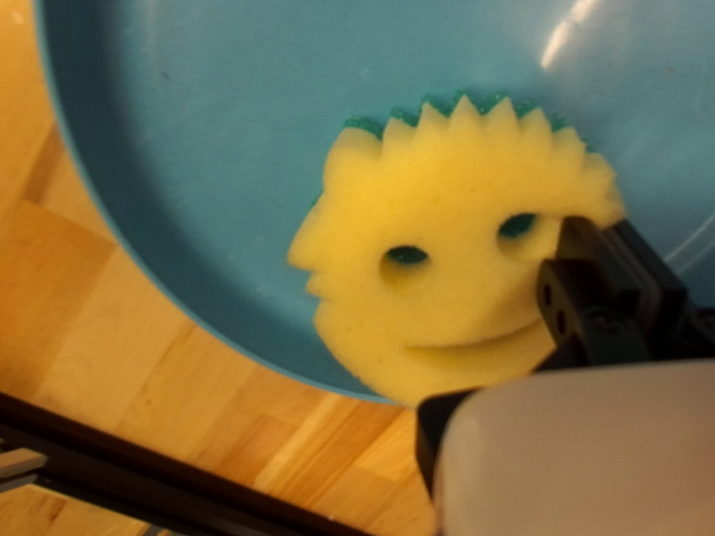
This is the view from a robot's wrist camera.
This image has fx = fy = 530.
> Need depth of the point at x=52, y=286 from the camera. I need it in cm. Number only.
20
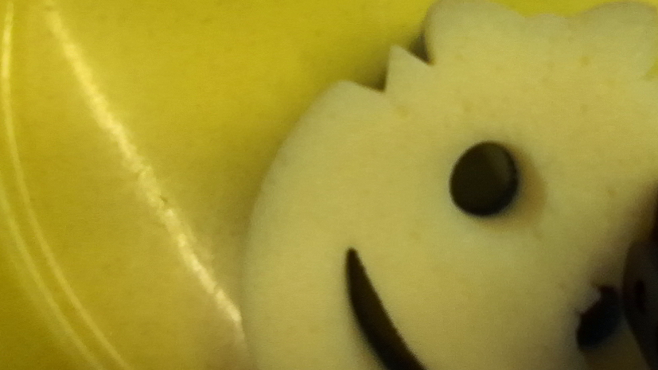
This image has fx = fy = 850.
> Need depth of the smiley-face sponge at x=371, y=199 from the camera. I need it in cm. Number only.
16
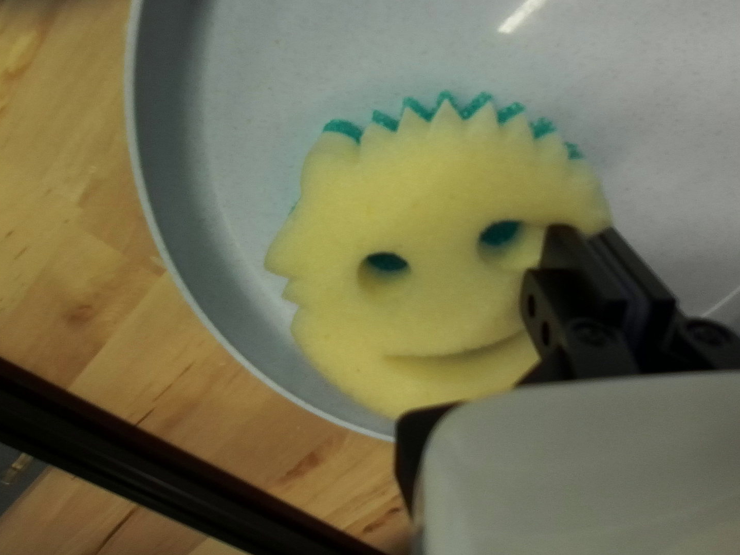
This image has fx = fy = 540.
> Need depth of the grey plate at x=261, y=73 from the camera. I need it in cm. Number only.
17
